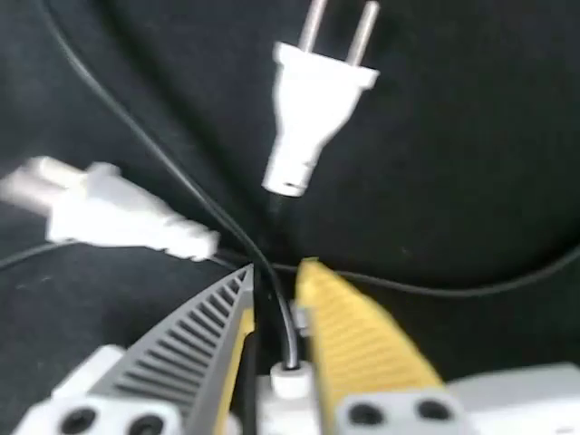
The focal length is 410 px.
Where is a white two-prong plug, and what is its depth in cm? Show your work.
Location: (313, 91)
Endpoints: (273, 94), (358, 101)
Apparent size = √((358 - 273)² + (101 - 94)²) = 85 px
Real size ≈ 2.0 cm
Depth = focal length · real size / apparent size = 410 · 2.0 / 85 = 9.6 cm
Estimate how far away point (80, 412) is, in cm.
7.1
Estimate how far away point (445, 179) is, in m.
0.104
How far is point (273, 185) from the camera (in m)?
0.104
